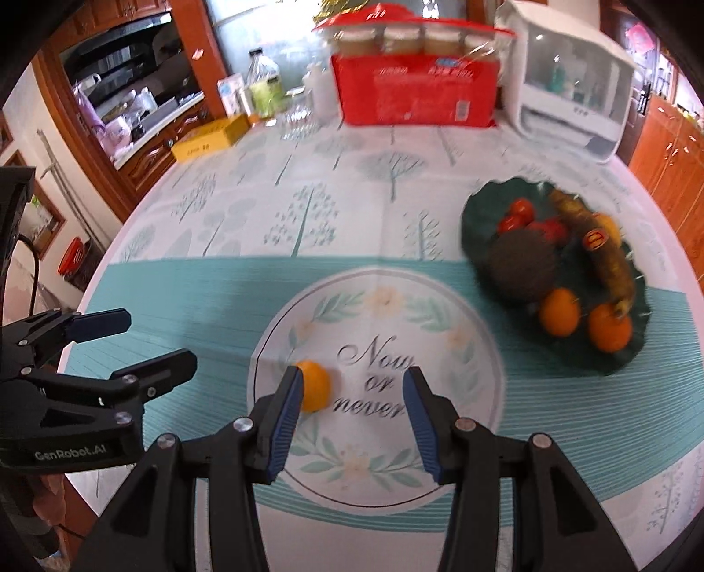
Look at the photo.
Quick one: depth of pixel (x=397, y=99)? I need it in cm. ~36 cm.
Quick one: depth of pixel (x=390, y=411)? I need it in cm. ~18 cm.
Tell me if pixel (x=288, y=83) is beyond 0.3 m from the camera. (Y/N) Y.
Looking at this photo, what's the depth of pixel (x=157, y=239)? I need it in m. ~0.34 m.
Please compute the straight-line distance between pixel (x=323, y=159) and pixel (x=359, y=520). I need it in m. ~0.44 m.
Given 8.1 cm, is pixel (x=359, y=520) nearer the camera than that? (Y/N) N.
